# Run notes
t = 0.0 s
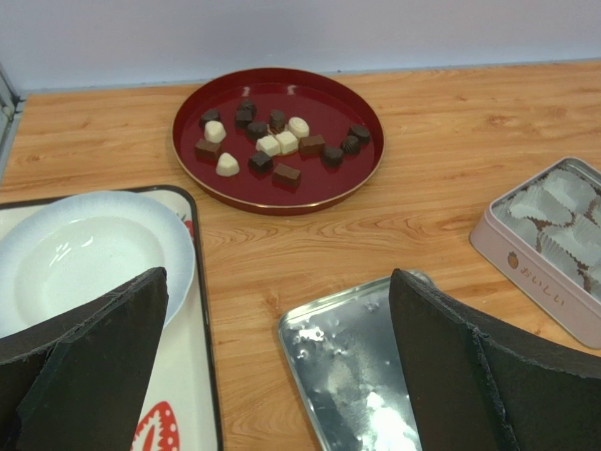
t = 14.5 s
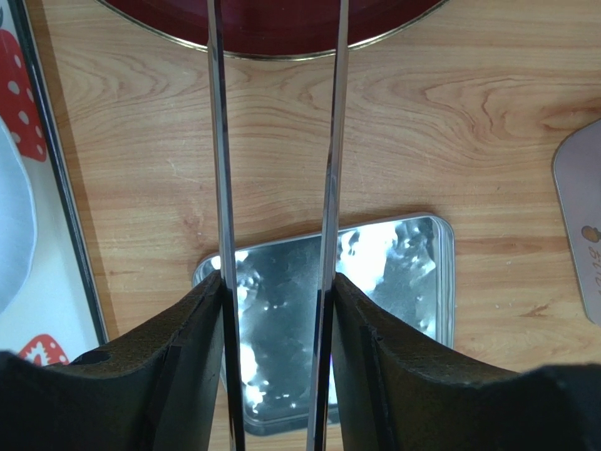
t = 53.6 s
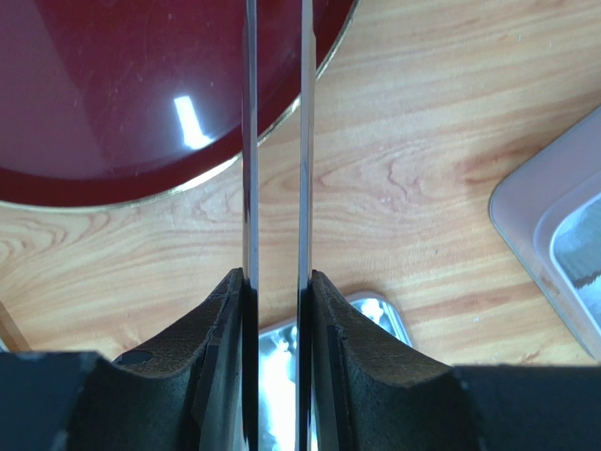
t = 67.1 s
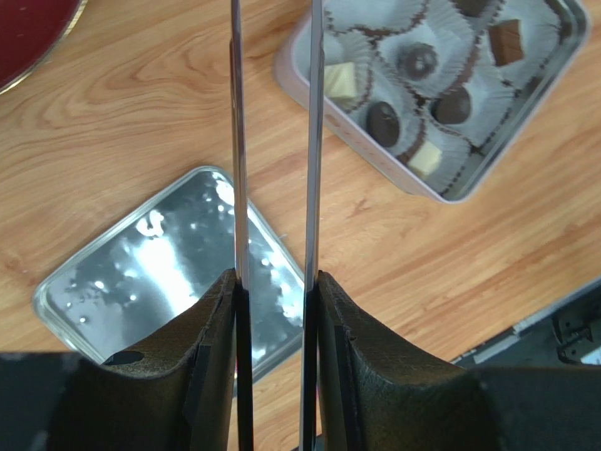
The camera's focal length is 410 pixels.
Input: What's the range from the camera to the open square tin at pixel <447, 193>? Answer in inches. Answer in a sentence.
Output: Along the camera's viewing axis, the open square tin at pixel <447, 193> is 14in out.
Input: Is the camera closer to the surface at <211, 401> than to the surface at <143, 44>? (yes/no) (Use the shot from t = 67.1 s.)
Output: yes
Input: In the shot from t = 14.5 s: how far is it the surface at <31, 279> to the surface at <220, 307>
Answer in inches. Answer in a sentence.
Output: The direct distance between the surface at <31, 279> and the surface at <220, 307> works out to 9in.
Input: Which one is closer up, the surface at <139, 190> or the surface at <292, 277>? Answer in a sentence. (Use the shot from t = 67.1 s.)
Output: Of the two, the surface at <139, 190> and the surface at <292, 277>, the one nearest the camera is the surface at <139, 190>.
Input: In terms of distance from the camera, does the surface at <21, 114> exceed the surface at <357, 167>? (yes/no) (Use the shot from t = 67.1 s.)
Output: no
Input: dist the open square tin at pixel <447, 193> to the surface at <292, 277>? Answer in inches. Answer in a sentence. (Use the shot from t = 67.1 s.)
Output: As the crow flies, the open square tin at pixel <447, 193> to the surface at <292, 277> is 6in.
